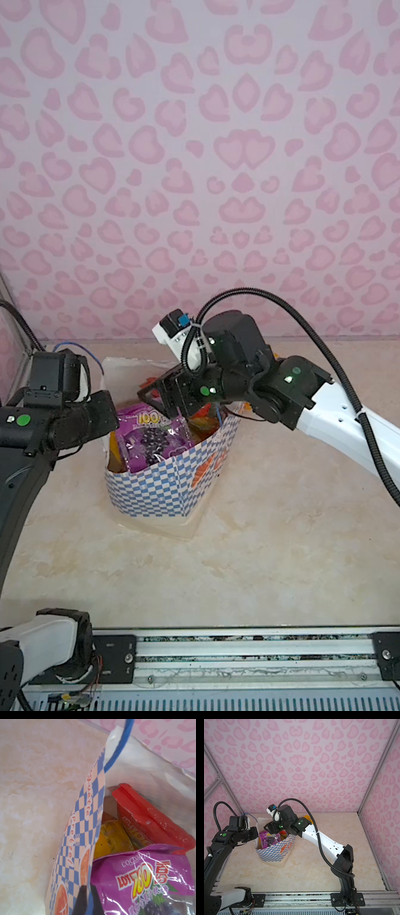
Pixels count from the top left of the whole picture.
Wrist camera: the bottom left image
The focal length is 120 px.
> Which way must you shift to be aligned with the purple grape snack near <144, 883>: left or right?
right
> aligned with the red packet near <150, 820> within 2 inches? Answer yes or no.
No.
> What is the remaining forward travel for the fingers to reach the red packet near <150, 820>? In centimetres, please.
10.6
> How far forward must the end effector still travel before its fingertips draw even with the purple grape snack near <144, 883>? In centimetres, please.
3.2
